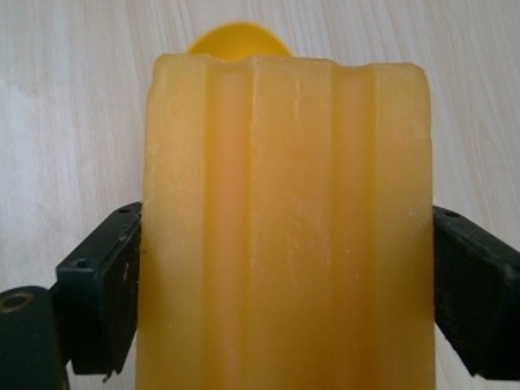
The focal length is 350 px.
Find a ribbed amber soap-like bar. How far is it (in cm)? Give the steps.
Position in the image: (286, 281)
Edge pixels: (143, 222), (431, 222)
Apparent size = 431 - 143 = 288 px
Actual size ~ 6.6 cm
Distance from the camera = focal length * actual size / apparent size = 350 * 6.6 / 288 = 8.0 cm
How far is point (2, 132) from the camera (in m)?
0.20
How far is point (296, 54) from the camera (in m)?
0.24
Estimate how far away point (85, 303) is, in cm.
6.4
